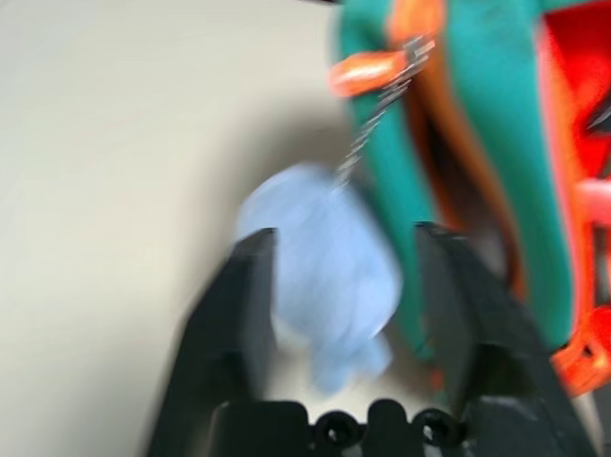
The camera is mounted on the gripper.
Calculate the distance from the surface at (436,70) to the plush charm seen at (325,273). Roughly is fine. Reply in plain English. Around 0.08 m, point to point.
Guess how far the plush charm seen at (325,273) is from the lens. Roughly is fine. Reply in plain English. Looks like 0.17 m.
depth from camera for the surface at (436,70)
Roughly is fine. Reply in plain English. About 0.16 m from the camera.
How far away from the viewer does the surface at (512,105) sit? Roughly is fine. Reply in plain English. The depth is 0.15 m.
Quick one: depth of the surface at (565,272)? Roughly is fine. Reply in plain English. Approximately 0.17 m.
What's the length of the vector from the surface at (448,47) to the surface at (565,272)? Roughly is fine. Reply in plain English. My estimate is 0.10 m.
